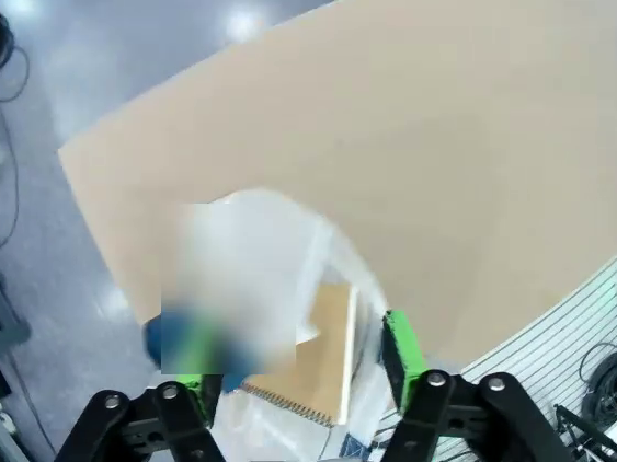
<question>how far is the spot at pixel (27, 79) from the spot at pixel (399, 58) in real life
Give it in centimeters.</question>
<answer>160.7 centimeters.</answer>
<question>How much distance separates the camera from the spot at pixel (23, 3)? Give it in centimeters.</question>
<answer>126.3 centimeters.</answer>
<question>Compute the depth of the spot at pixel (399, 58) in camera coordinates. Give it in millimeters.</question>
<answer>529 millimeters.</answer>
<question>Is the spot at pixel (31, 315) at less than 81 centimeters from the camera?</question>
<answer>Nope.</answer>
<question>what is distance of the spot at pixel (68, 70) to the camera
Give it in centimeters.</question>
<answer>132.8 centimeters.</answer>
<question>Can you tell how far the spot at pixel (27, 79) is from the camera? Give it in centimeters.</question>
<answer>132.0 centimeters.</answer>
